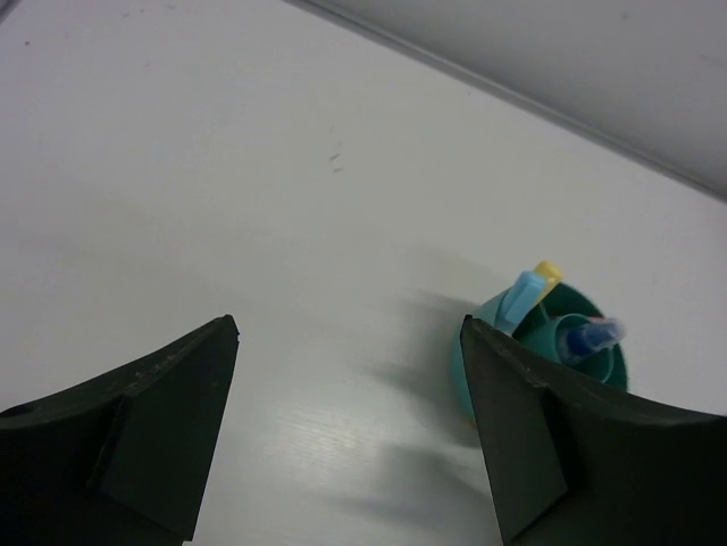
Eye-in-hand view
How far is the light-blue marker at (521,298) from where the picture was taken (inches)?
approximately 14.7 in
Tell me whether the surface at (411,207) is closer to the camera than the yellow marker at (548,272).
no
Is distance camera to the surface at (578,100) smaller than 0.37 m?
no
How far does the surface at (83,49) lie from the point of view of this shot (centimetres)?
approximately 45.1 cm
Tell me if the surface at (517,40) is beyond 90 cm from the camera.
no
